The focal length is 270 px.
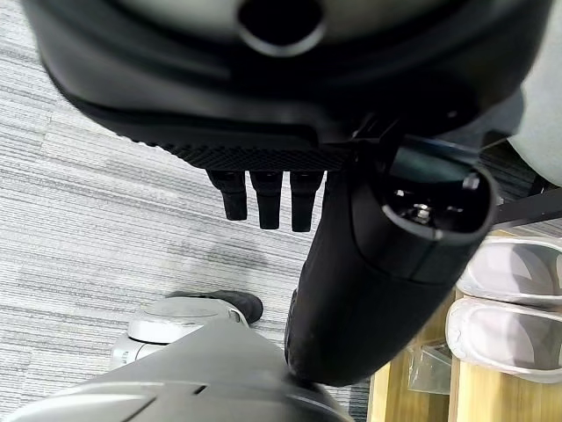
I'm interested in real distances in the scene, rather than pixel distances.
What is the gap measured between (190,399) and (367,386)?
0.603 metres

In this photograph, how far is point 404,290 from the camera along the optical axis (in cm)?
6.0

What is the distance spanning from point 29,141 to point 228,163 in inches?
25.11

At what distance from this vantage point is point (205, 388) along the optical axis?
0.081 metres

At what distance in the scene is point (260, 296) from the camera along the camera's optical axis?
0.554 m

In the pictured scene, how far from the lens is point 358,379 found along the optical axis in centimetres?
8.5

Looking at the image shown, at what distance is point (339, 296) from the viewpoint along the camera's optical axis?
6.8 centimetres

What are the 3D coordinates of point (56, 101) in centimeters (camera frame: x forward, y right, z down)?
(50.2, -45.3, -22.8)

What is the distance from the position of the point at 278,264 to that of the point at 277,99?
1.738ft

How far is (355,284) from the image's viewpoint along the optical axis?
0.063 meters

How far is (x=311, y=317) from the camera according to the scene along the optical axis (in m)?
0.079

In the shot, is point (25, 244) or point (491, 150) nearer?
point (25, 244)

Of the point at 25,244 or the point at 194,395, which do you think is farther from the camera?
the point at 25,244

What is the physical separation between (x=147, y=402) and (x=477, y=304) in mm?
349

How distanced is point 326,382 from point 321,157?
74 millimetres

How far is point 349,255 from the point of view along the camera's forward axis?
6.2 centimetres

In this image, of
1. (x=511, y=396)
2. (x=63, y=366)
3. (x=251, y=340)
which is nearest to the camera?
(x=251, y=340)

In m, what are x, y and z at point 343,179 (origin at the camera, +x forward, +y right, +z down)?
(0.063, 0.012, -0.010)

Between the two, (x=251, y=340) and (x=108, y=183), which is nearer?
(x=251, y=340)

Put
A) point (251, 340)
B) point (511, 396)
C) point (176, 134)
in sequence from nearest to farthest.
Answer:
point (176, 134) → point (251, 340) → point (511, 396)

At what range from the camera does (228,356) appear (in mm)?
106

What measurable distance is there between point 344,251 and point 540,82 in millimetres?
660

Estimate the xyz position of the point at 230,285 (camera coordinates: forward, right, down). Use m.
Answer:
(0.544, -0.131, 0.130)
